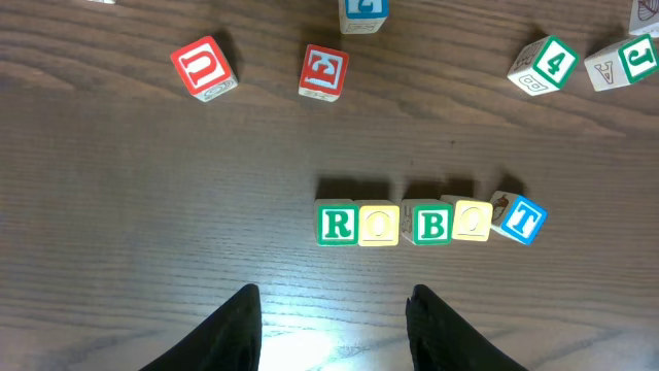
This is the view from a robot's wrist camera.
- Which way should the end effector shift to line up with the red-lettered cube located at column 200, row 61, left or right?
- Hmm, left.
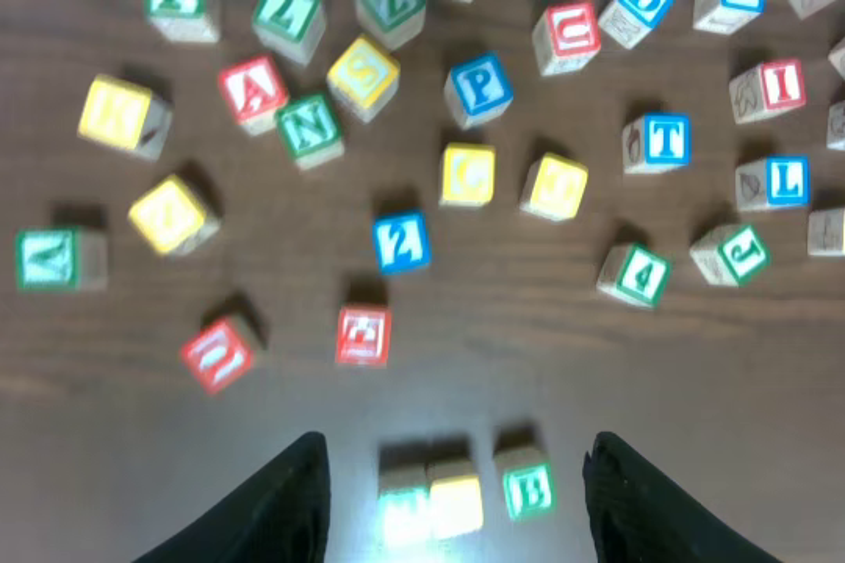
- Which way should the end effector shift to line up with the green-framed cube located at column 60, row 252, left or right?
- Hmm, left.
